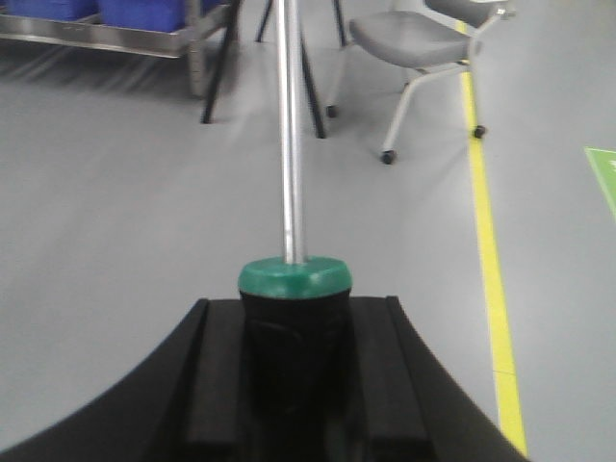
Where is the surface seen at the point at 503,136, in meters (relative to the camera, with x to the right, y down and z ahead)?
(0.961, -0.344, 2.231)

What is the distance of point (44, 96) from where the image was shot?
2.370 meters

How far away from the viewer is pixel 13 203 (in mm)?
1742

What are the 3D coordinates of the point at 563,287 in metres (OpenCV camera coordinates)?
(0.847, 0.247, 1.530)

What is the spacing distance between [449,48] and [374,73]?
0.862m

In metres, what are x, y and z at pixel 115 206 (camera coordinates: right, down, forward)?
(-0.669, -0.013, 1.751)

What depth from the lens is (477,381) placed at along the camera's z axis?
1260 mm

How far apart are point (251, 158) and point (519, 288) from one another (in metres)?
1.130

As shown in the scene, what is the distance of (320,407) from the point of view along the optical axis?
0.108 metres

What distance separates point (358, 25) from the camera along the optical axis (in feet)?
6.594

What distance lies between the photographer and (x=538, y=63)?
2.890 meters

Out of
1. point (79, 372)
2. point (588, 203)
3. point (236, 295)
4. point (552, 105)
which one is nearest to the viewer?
point (79, 372)

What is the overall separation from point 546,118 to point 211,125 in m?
1.637

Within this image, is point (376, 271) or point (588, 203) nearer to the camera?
point (376, 271)

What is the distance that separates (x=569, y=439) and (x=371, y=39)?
1501mm

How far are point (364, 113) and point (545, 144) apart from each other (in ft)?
2.744

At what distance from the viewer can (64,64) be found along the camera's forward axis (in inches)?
104.17

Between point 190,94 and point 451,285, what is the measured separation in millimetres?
1615

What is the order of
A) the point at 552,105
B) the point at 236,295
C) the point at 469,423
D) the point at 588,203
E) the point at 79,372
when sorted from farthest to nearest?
the point at 552,105 > the point at 588,203 > the point at 236,295 > the point at 79,372 > the point at 469,423

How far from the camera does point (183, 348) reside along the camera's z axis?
93 millimetres

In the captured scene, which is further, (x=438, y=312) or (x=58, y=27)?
(x=58, y=27)

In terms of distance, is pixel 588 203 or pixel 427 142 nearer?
pixel 588 203

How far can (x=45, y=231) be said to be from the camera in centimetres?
163.5
